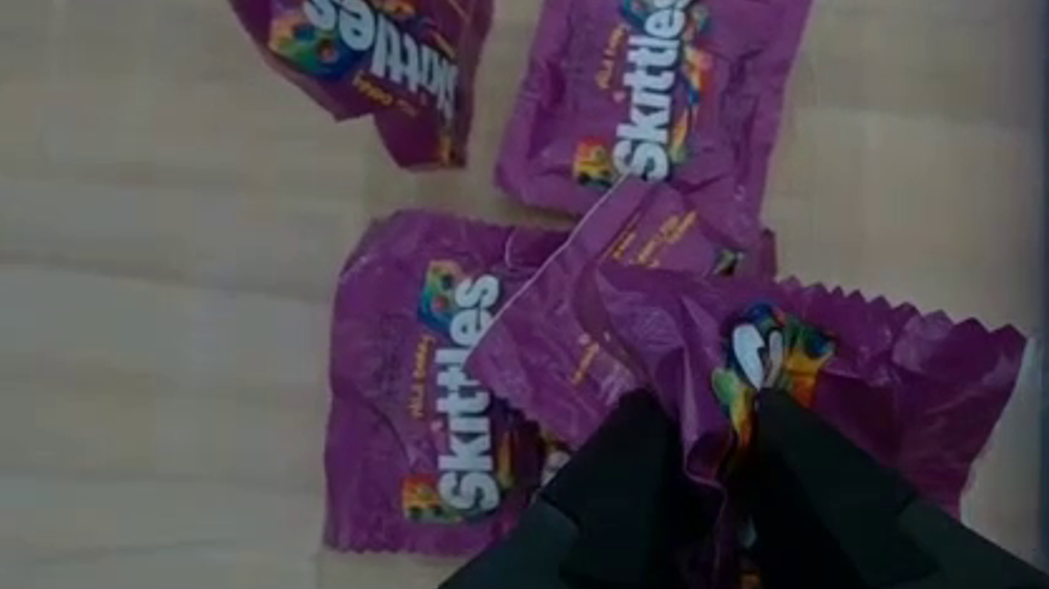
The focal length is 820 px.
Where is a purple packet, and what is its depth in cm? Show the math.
Pixel: (667, 28)
Opposite edges: (531, 49), (782, 113)
Apparent span = sqrt((782 - 531)**2 + (113 - 49)**2) = 259 px
True span ~ 7.0 cm
Depth = focal length * true span / apparent span = 820 * 7.0 / 259 = 22.2 cm
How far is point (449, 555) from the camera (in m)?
0.207
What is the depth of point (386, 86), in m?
0.177
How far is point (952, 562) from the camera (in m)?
0.061
